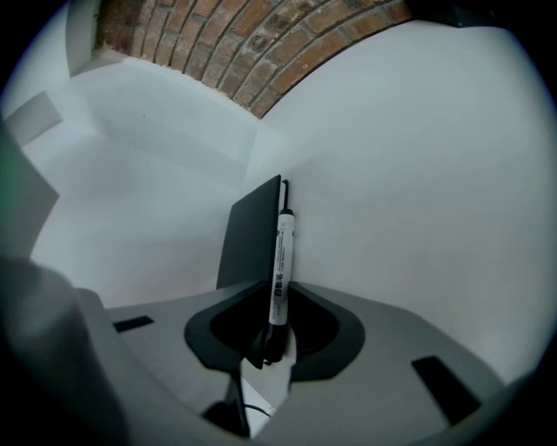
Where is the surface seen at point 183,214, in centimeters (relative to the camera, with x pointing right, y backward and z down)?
(-19.0, -23.3, -1.0)

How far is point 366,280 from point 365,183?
7.1 centimetres

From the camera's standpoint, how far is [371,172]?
3.45 inches

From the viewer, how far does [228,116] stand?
1.032 ft

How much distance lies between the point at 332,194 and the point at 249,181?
197 millimetres

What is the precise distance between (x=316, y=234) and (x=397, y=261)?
2.52 inches

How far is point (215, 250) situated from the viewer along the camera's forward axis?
26.3cm

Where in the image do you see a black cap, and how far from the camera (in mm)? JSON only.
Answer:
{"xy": [277, 338], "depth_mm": 100}

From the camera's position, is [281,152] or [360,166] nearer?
[360,166]

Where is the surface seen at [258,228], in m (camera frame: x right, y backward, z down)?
(-0.021, -0.148, 0.010)

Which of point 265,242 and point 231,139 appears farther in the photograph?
point 231,139

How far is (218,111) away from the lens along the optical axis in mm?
296

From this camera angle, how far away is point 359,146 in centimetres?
9.9

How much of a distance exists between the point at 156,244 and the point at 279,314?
0.823 feet

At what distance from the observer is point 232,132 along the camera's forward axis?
32.3 centimetres

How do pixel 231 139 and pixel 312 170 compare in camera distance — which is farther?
pixel 231 139

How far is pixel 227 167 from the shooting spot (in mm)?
309

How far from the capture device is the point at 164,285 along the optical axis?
19.3 centimetres
